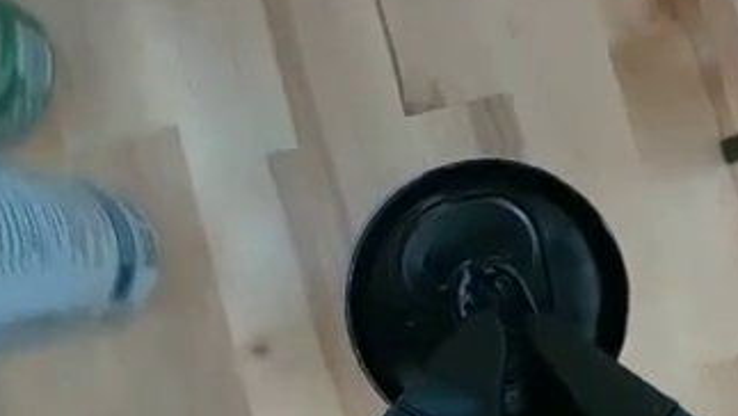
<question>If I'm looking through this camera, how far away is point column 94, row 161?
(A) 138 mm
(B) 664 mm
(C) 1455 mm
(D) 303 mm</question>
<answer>D</answer>
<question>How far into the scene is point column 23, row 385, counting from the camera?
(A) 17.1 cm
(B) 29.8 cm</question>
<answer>B</answer>
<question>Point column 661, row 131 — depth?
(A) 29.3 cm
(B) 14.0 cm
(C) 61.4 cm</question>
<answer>A</answer>
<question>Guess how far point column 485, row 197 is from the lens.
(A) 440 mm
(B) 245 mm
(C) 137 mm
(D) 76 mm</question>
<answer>C</answer>
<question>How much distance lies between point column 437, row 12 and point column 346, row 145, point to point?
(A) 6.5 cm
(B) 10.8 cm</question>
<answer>A</answer>
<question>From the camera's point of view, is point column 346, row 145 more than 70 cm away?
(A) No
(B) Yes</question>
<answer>A</answer>
